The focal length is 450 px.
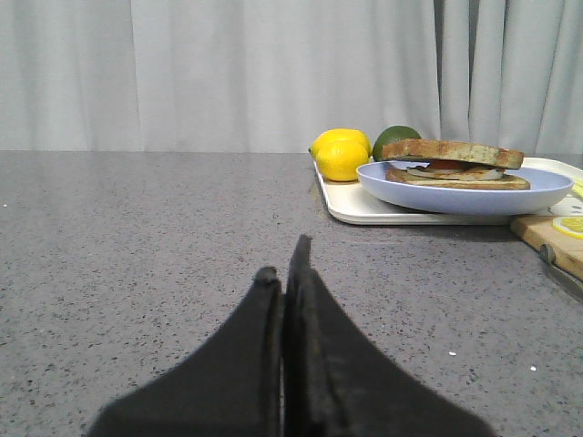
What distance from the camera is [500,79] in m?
0.776

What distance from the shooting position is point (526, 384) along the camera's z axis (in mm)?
242

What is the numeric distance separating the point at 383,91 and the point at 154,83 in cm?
38.4

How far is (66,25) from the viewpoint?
2.317 feet

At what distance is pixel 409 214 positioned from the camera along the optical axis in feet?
1.470

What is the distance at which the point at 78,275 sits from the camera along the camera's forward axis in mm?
352

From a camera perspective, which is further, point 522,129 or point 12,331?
point 522,129

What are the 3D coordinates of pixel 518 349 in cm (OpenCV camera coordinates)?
(13.6, 9.1, 27.1)

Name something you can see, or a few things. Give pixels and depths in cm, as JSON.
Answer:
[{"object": "plate", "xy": [465, 193], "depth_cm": 40.1}, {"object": "sandwich", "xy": [453, 161], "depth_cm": 49.8}, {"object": "tray", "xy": [364, 205], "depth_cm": 51.5}]

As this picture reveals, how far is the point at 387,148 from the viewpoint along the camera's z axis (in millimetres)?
552

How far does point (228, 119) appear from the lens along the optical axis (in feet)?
2.522

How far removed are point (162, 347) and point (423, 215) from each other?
28.3 centimetres

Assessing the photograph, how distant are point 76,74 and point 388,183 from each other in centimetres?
56.3

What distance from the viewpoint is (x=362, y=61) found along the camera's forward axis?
29.35 inches

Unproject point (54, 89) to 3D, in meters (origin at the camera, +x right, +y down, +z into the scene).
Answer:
(-0.391, -0.178, 0.740)

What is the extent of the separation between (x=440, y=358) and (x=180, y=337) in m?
0.156

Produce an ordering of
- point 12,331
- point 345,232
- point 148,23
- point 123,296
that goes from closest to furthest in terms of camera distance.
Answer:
point 12,331
point 123,296
point 345,232
point 148,23
